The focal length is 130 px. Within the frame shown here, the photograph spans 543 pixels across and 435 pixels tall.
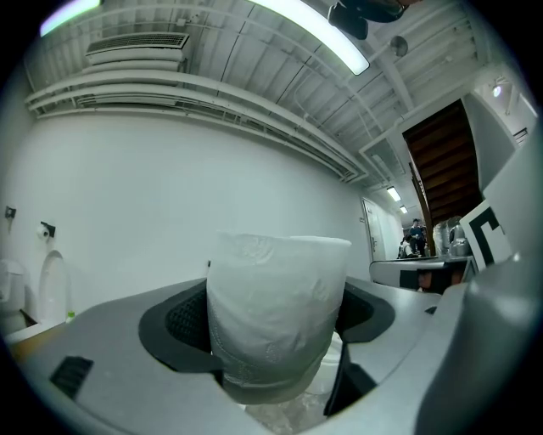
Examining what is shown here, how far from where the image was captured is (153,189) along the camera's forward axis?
36.67 inches

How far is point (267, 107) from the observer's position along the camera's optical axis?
47.85 inches

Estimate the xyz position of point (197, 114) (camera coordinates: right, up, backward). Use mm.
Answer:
(-921, 1271, -1206)

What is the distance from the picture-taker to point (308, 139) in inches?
66.21

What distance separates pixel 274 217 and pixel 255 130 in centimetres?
121.0

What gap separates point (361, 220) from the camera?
269.1 centimetres

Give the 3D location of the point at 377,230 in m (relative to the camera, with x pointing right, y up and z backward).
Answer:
(2.954, -0.390, -2.995)

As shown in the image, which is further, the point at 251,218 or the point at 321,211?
the point at 321,211

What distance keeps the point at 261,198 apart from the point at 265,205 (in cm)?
8.9

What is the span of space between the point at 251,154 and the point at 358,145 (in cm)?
213.3

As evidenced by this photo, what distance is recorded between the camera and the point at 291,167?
6.201ft

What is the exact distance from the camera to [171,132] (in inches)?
43.96

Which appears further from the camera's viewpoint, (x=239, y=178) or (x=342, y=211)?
(x=342, y=211)

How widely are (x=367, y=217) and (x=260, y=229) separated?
2994 millimetres

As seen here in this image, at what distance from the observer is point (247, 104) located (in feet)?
4.609

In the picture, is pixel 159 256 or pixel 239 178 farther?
pixel 239 178

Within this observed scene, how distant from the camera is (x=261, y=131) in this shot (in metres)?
1.587

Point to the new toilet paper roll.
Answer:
(276, 324)
